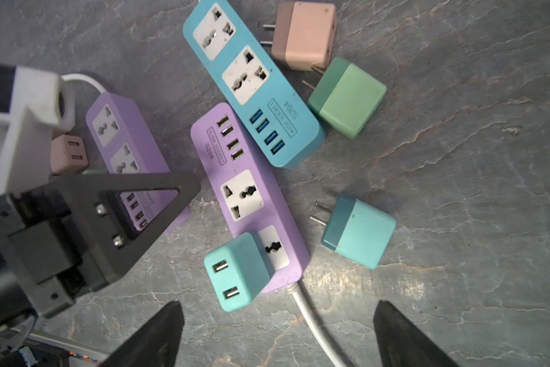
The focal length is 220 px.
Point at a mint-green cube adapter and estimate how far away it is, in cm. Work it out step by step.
Position in the image: (347, 98)
Edges: (320, 79), (371, 115)
Size in the image = sqrt((371 - 320)^2 + (115 - 79)^2) = 62 px
True size: about 4.6 cm
Distance = focal length * true size / size in the image = 220 * 4.6 / 62 = 16.3 cm
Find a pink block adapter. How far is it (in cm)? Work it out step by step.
Position in the image: (303, 34)
Edges: (273, 34), (334, 38)
Size in the image = sqrt((334 - 273)^2 + (38 - 34)^2) = 61 px
True size: about 4.8 cm
Distance = focal length * true size / size in the image = 220 * 4.8 / 61 = 17.3 cm
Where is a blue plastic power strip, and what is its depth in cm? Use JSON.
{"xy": [282, 112], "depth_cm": 17.6}
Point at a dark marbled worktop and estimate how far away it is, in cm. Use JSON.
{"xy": [469, 169], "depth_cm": 16.2}
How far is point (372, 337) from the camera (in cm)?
19.1
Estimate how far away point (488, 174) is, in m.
0.158
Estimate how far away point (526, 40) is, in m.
0.148
